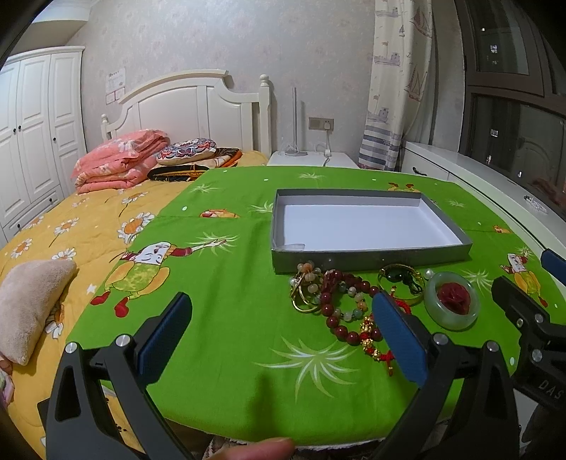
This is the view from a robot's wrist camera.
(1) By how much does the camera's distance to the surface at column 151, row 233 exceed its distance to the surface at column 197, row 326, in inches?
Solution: About 5.3 inches.
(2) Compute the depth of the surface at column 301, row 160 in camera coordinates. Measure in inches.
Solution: Approximately 48.1 inches.
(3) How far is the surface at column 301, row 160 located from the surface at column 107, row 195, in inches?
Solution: Approximately 47.0 inches.
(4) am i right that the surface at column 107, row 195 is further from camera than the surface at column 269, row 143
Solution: No.
